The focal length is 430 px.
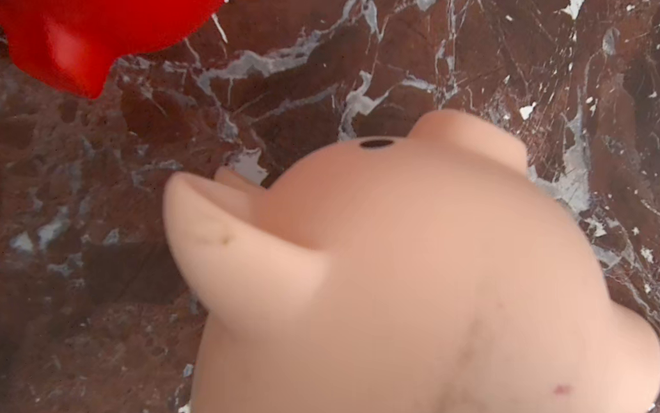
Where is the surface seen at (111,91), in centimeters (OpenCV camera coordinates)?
(-7.1, -3.5, 15.9)

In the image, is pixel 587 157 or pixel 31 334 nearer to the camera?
pixel 31 334

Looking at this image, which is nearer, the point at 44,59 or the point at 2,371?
the point at 44,59

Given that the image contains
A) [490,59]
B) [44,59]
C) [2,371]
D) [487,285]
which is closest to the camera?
[487,285]

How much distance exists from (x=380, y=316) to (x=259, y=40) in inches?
4.93

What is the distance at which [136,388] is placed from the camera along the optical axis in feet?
0.507

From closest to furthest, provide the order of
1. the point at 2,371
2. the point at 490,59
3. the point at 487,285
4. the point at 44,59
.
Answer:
the point at 487,285, the point at 44,59, the point at 2,371, the point at 490,59

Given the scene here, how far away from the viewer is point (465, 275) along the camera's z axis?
0.069 metres

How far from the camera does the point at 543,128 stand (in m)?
0.179

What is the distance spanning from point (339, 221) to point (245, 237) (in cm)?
1.6

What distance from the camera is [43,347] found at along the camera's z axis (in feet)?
0.499

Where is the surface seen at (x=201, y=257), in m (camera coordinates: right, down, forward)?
(-0.020, 0.008, 0.074)

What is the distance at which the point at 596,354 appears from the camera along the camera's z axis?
0.241 ft

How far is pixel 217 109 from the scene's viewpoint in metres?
0.163

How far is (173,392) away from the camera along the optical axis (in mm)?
156

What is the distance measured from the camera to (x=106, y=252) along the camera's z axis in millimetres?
156

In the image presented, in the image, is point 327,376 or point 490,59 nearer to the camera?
point 327,376

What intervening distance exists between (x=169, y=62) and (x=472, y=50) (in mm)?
114

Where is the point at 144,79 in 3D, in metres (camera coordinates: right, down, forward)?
(-0.061, -0.039, 0.161)

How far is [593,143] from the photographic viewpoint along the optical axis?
0.597 feet

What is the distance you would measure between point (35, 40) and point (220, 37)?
0.191 feet

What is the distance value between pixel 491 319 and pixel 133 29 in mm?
105

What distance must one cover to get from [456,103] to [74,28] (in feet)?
0.414
